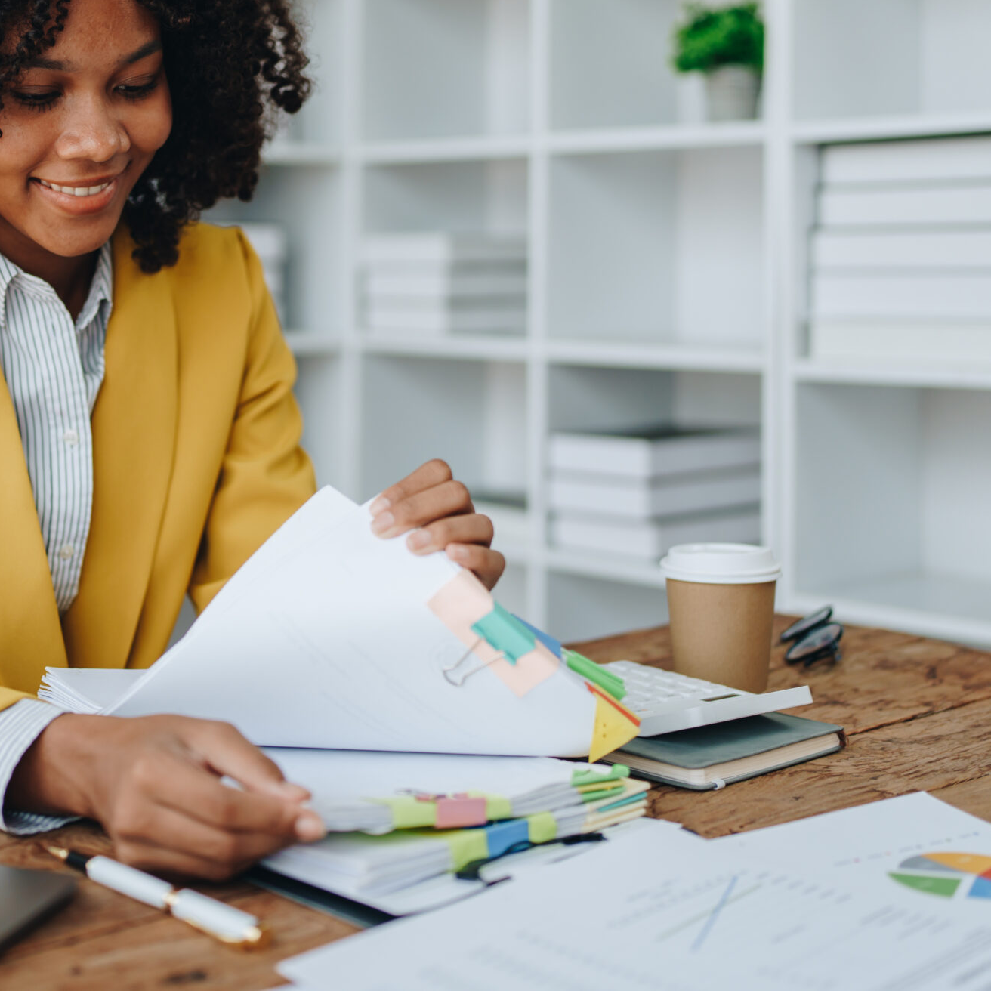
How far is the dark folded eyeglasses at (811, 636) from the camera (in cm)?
132.6
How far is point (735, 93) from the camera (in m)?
2.596
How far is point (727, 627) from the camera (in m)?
1.177
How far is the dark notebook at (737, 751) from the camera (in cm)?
99.5
